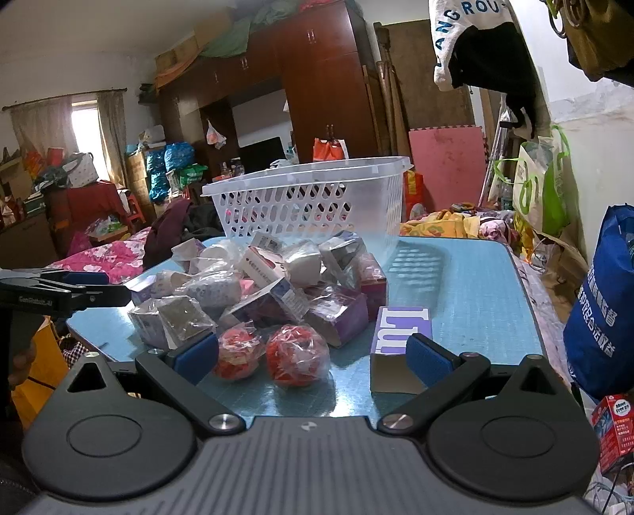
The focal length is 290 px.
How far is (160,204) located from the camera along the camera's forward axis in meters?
3.178

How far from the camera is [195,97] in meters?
2.891

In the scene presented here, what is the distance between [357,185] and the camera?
0.302m

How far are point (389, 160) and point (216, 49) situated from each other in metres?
3.248

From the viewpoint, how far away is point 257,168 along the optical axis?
3.154m

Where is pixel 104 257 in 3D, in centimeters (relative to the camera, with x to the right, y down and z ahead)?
(-123.9, -4.8, 143.9)

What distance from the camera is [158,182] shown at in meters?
3.102

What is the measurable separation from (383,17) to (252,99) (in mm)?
1778

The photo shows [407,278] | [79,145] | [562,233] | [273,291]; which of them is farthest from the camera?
[79,145]

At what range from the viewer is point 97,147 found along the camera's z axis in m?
2.827

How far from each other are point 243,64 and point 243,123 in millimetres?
881

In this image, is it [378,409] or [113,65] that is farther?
[113,65]

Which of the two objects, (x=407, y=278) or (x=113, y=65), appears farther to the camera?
(x=113, y=65)

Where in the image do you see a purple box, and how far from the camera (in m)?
(400, 337), 0.174 m

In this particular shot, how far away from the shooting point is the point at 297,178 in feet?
1.047

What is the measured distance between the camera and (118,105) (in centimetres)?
292.5

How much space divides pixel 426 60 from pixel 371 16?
0.765 m

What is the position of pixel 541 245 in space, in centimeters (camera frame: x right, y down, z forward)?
(79.8, -7.0, 80.9)
